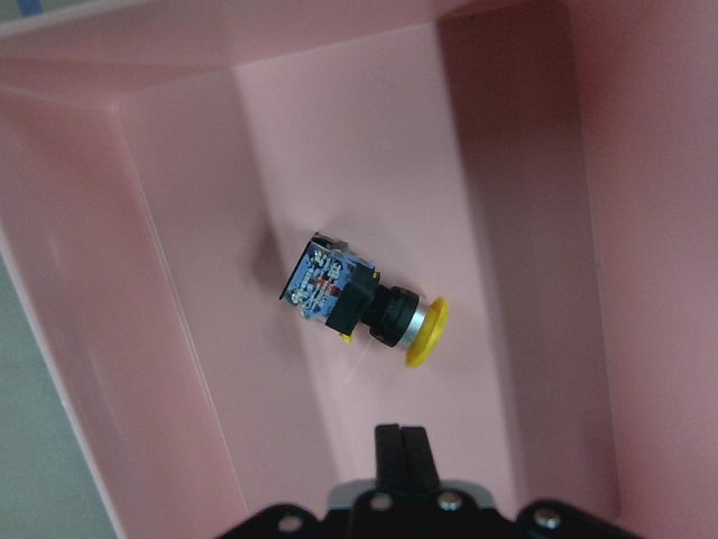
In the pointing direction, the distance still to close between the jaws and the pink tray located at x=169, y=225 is 0.109 m.
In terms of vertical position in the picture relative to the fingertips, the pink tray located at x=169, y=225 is further up.
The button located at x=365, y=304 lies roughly 0.094 m from the fingertips.
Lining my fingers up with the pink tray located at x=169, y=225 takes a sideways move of 0.109 m to the left.
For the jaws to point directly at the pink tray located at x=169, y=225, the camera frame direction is up.
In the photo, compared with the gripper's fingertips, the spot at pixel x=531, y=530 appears lower.
